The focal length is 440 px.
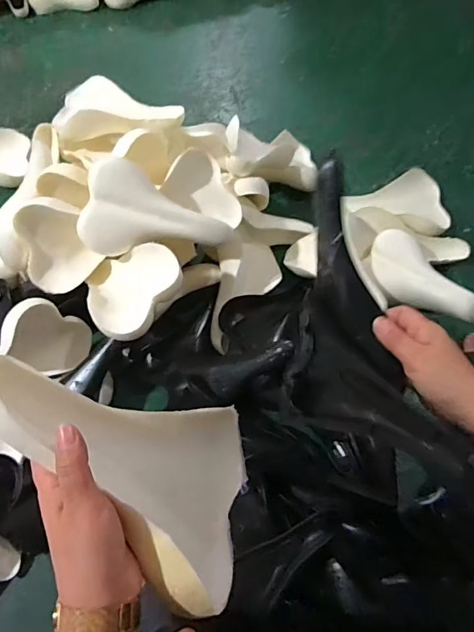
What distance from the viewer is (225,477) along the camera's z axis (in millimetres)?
428

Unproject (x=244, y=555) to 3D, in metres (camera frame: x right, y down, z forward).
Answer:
(0.009, 0.362, 0.684)

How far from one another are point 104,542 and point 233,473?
165 mm

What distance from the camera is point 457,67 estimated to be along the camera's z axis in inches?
54.74

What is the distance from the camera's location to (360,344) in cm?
46.3

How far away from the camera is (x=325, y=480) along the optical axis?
0.73 m

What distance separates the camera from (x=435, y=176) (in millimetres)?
1133

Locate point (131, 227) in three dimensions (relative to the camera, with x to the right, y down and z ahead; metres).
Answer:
(-0.174, -0.146, 0.697)

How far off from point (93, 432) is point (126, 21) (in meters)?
1.54

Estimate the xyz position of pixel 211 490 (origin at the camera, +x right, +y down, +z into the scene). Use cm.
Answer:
(-2.5, 16.1, 41.3)

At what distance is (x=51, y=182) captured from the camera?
29.25 inches

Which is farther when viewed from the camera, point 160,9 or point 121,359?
point 160,9

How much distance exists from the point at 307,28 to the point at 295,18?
8.5 cm

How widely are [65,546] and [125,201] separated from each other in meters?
0.53

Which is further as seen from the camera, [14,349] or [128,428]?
[14,349]

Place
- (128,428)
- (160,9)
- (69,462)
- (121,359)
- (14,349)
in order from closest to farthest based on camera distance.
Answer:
(69,462), (128,428), (14,349), (121,359), (160,9)

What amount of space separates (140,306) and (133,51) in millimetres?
1058

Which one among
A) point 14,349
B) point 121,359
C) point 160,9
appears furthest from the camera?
point 160,9

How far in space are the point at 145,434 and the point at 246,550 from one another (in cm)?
42.2

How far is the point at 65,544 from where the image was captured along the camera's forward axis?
293mm

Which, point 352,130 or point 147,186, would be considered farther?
point 352,130

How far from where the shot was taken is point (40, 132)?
2.671 feet

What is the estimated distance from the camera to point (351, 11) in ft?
4.50
